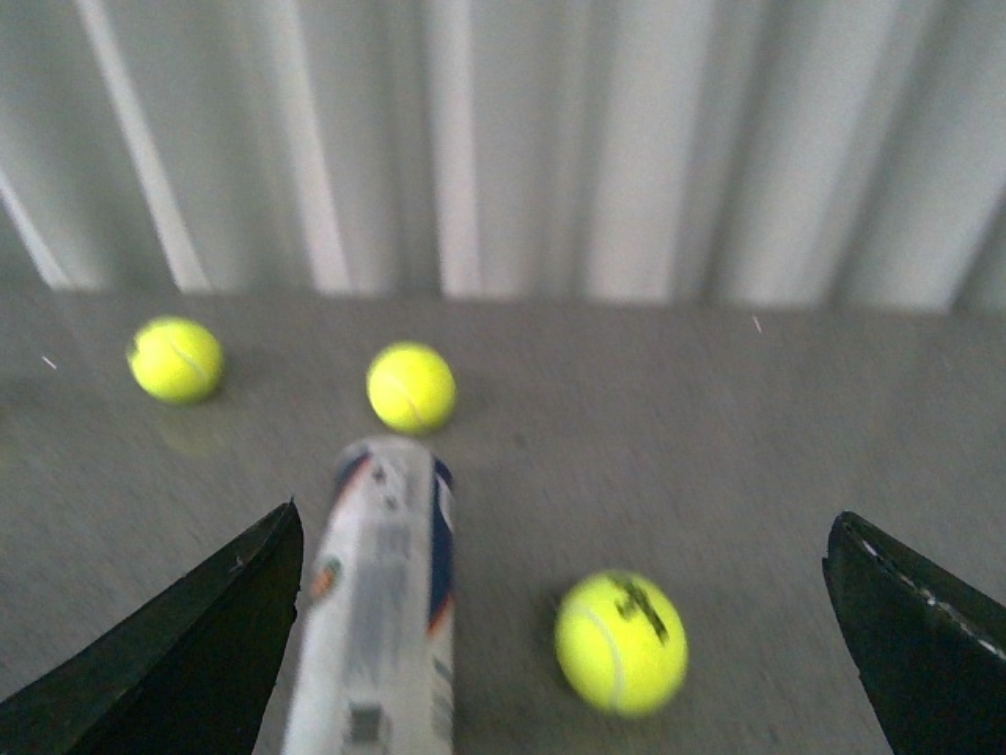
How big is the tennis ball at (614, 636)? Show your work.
Physical size: about 7.1 cm
Opposite edges: (569, 592), (672, 694)
Apparent size = sqrt((672 - 569)^2 + (694 - 592)^2) = 145 px
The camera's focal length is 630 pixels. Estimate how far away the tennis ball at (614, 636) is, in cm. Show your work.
Distance = focal length * physical size / apparent size = 630 * 7.1 / 145 = 30.8 cm
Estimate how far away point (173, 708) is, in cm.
6.9
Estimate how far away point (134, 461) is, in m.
0.487
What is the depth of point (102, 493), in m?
0.460
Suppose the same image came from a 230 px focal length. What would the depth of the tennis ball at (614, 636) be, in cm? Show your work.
Distance = focal length * physical size / apparent size = 230 * 7.1 / 145 = 11.3 cm
